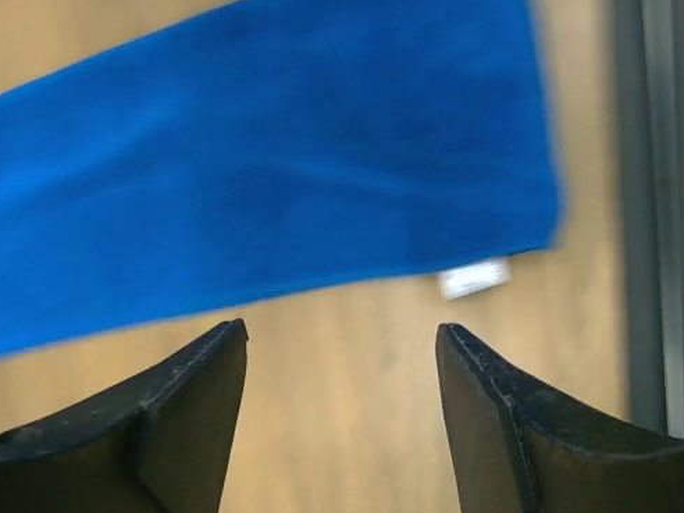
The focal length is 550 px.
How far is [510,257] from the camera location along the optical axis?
24.5cm

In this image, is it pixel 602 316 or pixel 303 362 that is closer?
pixel 602 316

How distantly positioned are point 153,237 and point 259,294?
0.232 feet

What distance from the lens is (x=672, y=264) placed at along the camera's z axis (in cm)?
22.2

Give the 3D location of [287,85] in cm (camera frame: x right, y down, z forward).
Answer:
(-2.7, -8.3, 26.9)

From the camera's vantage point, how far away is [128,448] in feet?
0.287

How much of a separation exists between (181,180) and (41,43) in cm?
12.3

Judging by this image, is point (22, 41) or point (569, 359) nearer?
point (569, 359)

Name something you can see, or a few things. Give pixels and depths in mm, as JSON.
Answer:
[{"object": "white label", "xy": [473, 278], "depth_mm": 247}]

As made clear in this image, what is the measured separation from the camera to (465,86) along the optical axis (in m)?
0.241

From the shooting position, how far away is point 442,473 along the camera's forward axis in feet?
0.883

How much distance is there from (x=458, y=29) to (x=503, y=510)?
0.673 feet

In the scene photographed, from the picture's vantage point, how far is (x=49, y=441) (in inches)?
2.82

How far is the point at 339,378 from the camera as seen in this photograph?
28.2cm

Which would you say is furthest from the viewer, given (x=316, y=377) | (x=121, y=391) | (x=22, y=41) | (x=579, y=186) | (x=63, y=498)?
(x=22, y=41)

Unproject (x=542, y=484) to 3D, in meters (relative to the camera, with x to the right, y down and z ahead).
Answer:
(0.029, 0.033, 0.077)

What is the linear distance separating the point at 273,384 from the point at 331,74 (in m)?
0.164

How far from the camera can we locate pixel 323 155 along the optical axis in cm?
26.7
